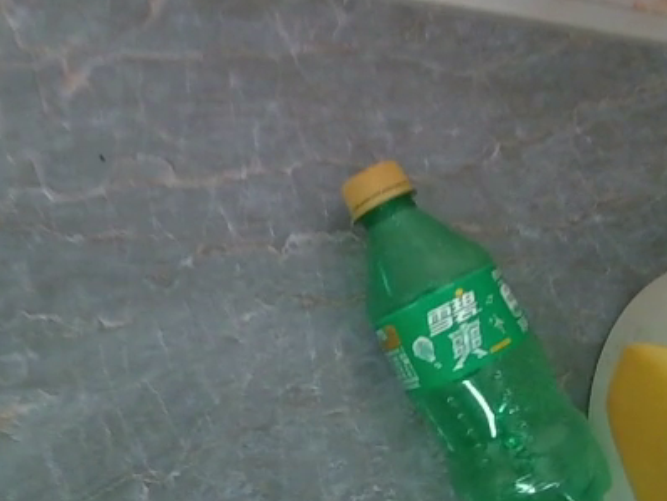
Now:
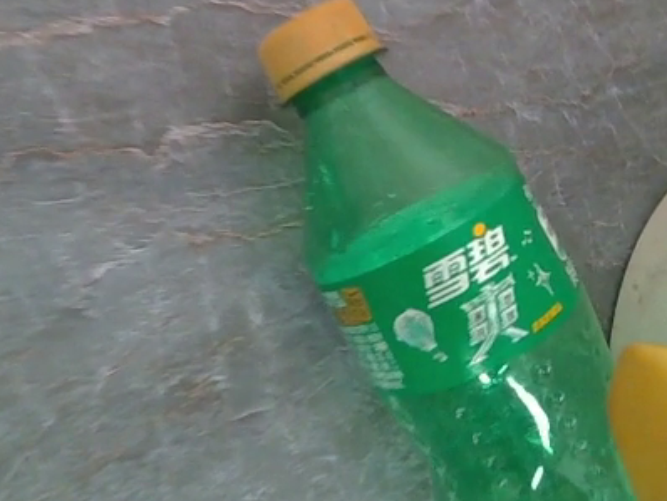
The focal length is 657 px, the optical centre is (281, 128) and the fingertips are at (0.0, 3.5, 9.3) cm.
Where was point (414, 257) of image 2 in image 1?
[422, 306]
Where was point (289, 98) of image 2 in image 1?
[357, 218]
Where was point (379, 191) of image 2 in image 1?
[407, 271]
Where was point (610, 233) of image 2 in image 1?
[593, 319]
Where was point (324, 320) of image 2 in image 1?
[382, 358]
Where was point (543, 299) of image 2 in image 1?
[498, 334]
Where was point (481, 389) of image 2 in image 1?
[461, 386]
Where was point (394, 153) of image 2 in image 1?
[417, 250]
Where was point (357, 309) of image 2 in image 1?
[393, 339]
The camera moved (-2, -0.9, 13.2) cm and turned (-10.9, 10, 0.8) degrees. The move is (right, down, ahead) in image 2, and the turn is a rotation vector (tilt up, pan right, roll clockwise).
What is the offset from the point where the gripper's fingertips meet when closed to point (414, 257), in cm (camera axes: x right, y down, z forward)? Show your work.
Match in image 1: (422, 306)
Lens distortion: small
Corrected for the turn = (422, 306) rotated by (10.9, -10, -0.8) degrees = (304, 173)
Disparity in x = 304 − 414 = -110 px
Pixels from centre = 304 − 281 = 23 px
Depth = (focal length × move right − pixels from centre × move ahead) ÷ disparity = (657 × (-2) − 23 × 13.2) ÷ (-110) = (-1314 − 303.6) ÷ (-110) = -1617.6 ÷ (-110) = 14.7 cm
Right of the camera = (x − centre x) × depth ÷ focal length = (414 − 281) × 14.7 ÷ 657 = 3.0 cm
Down from the camera = (y − centre y) × depth ÷ focal length = (257 − 128) × 14.7 ÷ 657 = 2.9 cm
From the fingertips = (right, down, depth) − fingertips = (3.0, 2.9, 14.7) − (0.0, 3.5, 9.3) = (3.0, -0.6, 5.4) cm
Between the fingers? no
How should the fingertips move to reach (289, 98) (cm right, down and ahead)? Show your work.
Match in image 1: (357, 218)
Lens distortion: small
Corrected for the turn = (357, 218) rotated by (10.9, -10, -0.8) degrees = (242, 92)
Disparity in x = 242 − 289 = -47 px
Pixels from centre = 242 − 281 = -39 px
Depth = (focal length × move right − pixels from centre × move ahead) ÷ disparity = (657 × (-2) − (-39) × 13.2) ÷ (-47) = (-1314 − (-514.8)) ÷ (-47) = -799.2 ÷ (-47) = 17.0 cm
Right of the camera = (x − centre x) × depth ÷ focal length = (289 − 281) × 17.0 ÷ 657 = 0.2 cm
Down from the camera = (y − centre y) × depth ÷ focal length = (98 − 128) × 17.0 ÷ 657 = -0.8 cm
From the fingertips = (right, down, depth) − fingertips = (0.2, -0.8, 17.0) − (0.0, 3.5, 9.3) = (0.2, -4.3, 7.7) cm
Between the fingers? no
